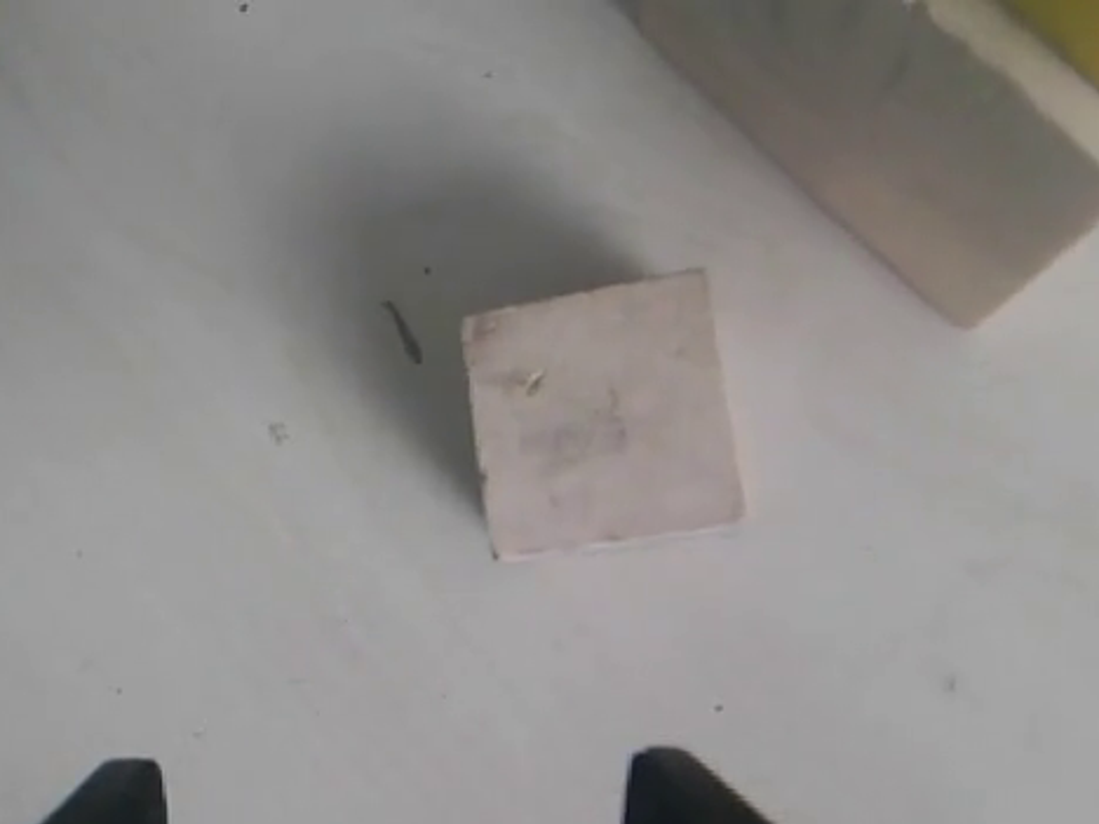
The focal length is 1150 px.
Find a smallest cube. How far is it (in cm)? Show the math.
Pixel: (602, 416)
Endpoints: (473, 436), (726, 394)
Size in the image = sqrt((726 - 473)^2 + (436 - 394)^2) = 256 px
Actual size: about 3.9 cm
Depth = focal length * actual size / size in the image = 1150 * 3.9 / 256 = 17.5 cm
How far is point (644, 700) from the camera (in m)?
0.21
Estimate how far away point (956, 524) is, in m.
0.20
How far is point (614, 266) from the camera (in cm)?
22.1
